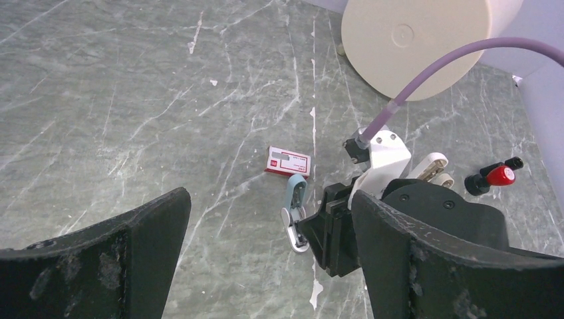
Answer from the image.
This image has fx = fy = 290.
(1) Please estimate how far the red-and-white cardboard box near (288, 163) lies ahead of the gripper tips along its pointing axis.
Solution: ~196 millimeters
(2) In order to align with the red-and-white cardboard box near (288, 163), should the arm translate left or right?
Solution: right
